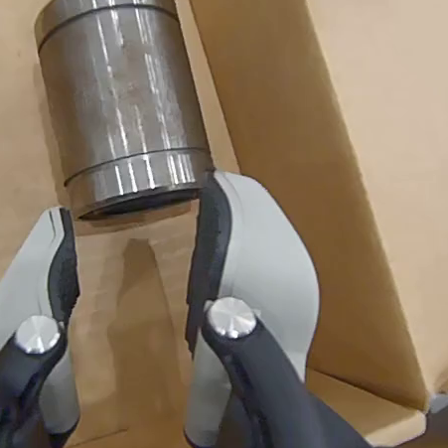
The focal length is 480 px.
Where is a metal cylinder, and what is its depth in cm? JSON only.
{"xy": [124, 108], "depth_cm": 13.8}
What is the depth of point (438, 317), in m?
0.137
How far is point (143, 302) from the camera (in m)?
0.183
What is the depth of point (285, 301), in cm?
9.6
